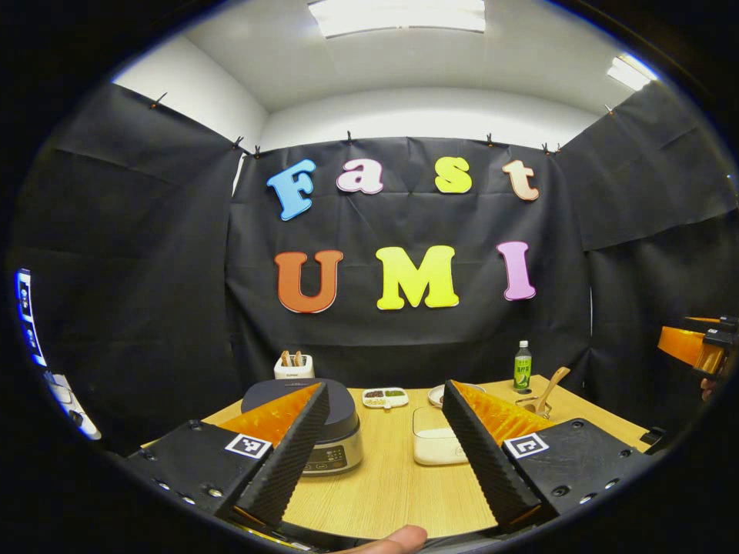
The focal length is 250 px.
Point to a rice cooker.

(334,431)

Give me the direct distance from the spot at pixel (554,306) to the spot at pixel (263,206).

About 150.2 cm.

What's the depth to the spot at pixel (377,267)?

About 103.0 cm from the camera.

